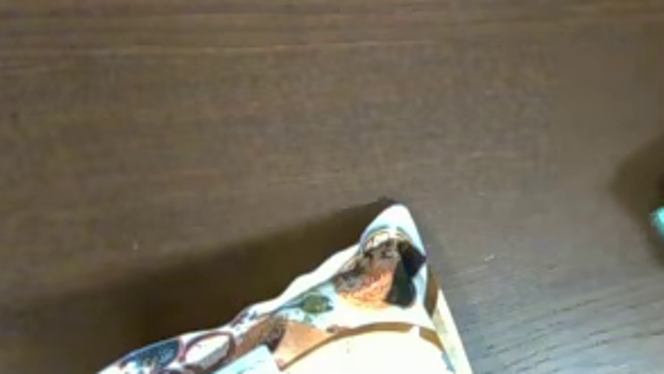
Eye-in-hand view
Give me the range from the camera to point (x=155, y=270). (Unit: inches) 12.0 inches
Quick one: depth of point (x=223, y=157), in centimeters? 30.9 centimeters
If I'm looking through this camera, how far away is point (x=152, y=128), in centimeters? 30.1 centimeters
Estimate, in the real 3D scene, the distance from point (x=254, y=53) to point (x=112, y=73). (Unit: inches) 2.2 inches
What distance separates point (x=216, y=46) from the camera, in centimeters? 30.5 centimeters
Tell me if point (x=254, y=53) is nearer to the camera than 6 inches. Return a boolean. False
